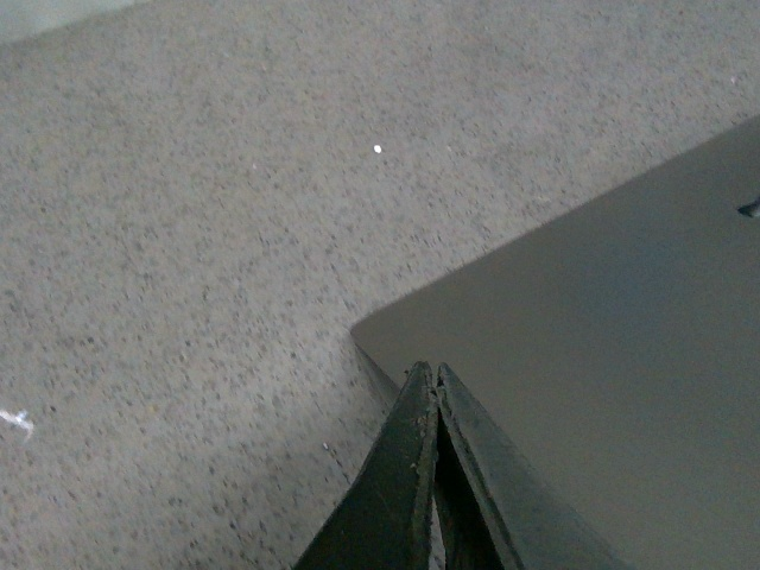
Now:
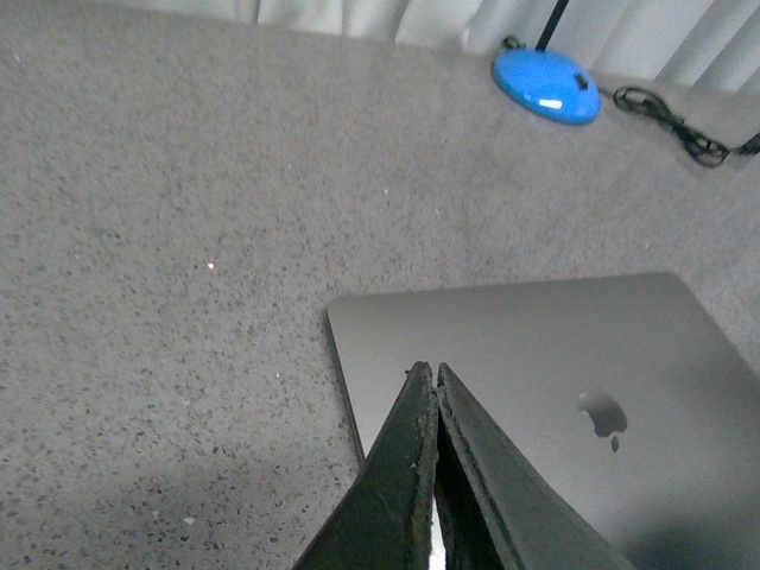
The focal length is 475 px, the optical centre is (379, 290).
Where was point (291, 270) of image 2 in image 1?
[298, 301]
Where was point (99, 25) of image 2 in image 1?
out of view
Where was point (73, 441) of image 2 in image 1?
out of view
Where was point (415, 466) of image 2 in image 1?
on the gripper
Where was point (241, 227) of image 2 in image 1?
[224, 269]
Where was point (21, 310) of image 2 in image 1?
[16, 477]
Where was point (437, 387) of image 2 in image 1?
on the gripper
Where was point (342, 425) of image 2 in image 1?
hidden
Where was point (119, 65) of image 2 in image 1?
[26, 122]
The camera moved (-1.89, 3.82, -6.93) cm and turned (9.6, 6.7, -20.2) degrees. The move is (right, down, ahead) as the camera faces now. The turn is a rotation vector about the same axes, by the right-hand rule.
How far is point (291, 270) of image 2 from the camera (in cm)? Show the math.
Same point in image 1: (298, 301)
Lens distortion: small
Without the rotation = (298, 301) rotated by (-9.6, -6.7, 20.2) degrees = (226, 341)
Shift in y = 341 − 270 = 71 px
Pixels from centre = 341 − 290 = 51 px
Depth = (focal length × move down − pixels from centre × move ahead) ÷ shift = (475 × 3.82 − 51 × (-6.93)) ÷ 71 = (1814.5 − (-353.43)) ÷ 71 = 2167.93 ÷ 71 = 30.5 cm
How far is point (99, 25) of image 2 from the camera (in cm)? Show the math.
Same point in image 1: out of view, so can't triangulate
Depth by eye ≈ 40.8 cm
